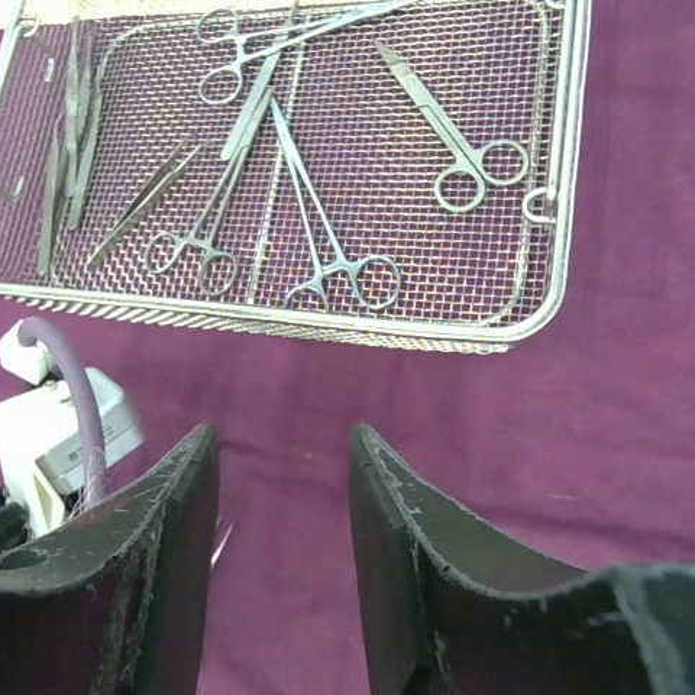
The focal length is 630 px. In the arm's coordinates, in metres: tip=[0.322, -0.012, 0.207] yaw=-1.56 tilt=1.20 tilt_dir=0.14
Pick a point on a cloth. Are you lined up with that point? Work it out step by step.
Cloth: pixel (681, 430)
Going straight down, the gripper lands at: (400, 499)
Offset right in the image ≈ 0.133 m
Offset up in the image ≈ 0.029 m
Image right, in the arm's axes = (cos(yaw), sin(yaw)) = (cos(-1.56), sin(-1.56)) = (0.011, -1.000)
Image up, in the arm's axes = (-sin(yaw), cos(yaw)) = (1.000, 0.011)
Move = offset right × image right + offset up × image up = 0.133 × (0.011, -1.000) + 0.029 × (1.000, 0.011) = (0.030, -0.133) m
New position = tip + move = (0.322, -0.012) + (0.030, -0.133) = (0.352, -0.145) m
Distance to move = √(0.030² + (-0.133)²) = 0.136 m
Lined up (within 0.02 m)? 0.136 ≥ 0.02, so no
